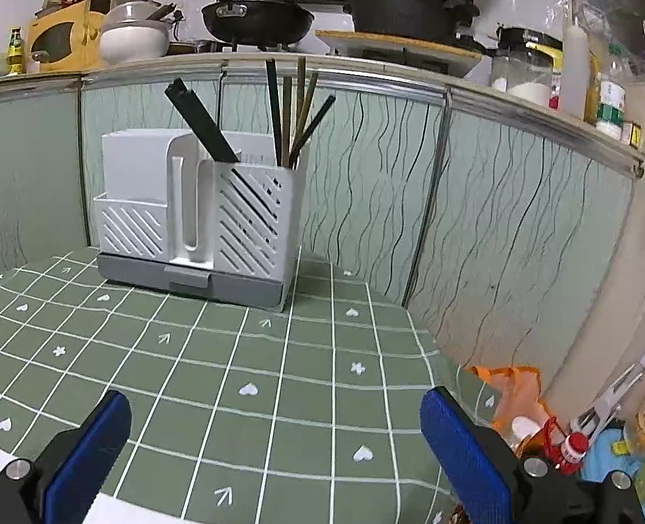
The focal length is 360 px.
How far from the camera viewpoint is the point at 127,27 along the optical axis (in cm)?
64.9

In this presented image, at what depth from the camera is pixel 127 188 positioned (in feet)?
1.222

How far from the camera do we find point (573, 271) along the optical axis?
62.2cm

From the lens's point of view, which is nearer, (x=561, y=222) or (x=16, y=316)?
(x=16, y=316)

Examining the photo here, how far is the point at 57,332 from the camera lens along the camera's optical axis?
295mm

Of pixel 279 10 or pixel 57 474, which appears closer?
pixel 57 474

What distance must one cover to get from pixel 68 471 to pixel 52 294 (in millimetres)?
401

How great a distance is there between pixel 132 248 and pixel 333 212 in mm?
430

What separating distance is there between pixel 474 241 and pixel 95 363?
0.650m

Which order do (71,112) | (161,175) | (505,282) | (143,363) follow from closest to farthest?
(143,363), (161,175), (505,282), (71,112)

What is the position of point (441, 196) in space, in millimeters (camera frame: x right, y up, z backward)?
(224, 125, -645)

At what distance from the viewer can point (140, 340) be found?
0.315 meters

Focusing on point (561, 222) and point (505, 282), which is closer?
point (561, 222)

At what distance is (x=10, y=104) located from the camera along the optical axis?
538mm

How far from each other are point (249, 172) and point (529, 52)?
63.9cm

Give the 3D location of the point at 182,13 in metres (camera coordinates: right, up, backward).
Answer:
(-0.518, 1.041, -1.134)

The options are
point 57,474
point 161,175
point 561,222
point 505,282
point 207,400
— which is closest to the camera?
point 57,474

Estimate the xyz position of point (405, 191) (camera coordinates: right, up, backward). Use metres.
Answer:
(0.161, 0.137, -0.673)

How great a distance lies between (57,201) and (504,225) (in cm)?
107.8

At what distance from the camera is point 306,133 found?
0.308 meters

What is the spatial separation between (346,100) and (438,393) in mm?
631

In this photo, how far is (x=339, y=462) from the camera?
237mm

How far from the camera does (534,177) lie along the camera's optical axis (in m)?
0.582
